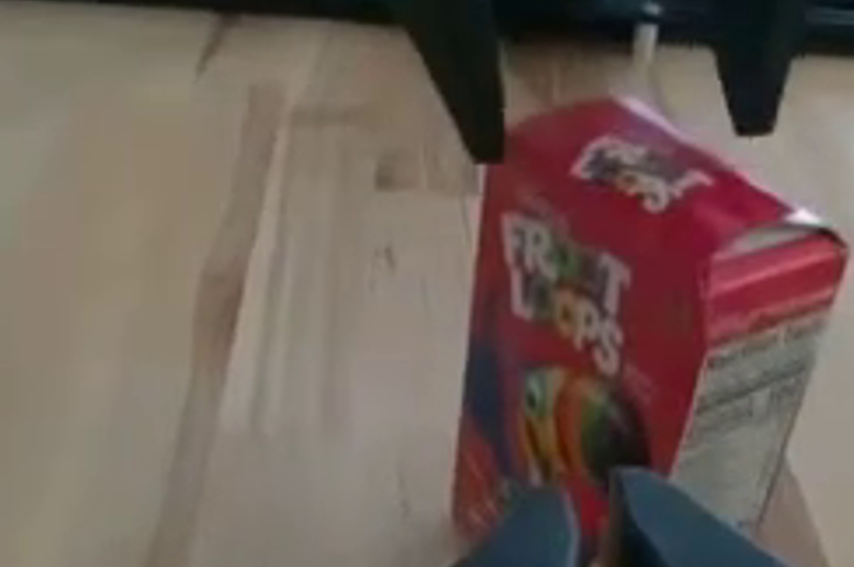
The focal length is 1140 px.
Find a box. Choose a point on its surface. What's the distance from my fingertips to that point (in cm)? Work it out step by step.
Where the fingertips would meet: at (601, 514), depth ~ 10.9 cm
Box: at (659, 278), depth ~ 22.2 cm
Ahead = object depth - fingertip depth = 22.2 - 10.9 = 11.3 cm
Right of the fingertips ~ 2.2 cm
Down from the fingertips ~ -2.7 cm
Straight-line distance = sqrt(ahead**2 + right**2 + down**2) = sqrt(11.3**2 + 2.2**2 + (-2.7)**2) = 11.8 cm
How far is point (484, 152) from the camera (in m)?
0.243
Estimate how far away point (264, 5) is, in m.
0.605
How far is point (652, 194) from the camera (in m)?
0.228
